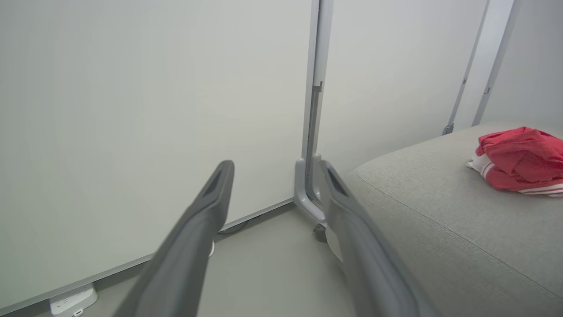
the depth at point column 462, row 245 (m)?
0.315

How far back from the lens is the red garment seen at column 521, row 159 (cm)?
33.1

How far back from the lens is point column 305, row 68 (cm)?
64.9

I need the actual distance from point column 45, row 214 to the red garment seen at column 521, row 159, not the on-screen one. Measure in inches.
35.6

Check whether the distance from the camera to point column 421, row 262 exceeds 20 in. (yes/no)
No.

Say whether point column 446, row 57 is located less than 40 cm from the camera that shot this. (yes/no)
No.

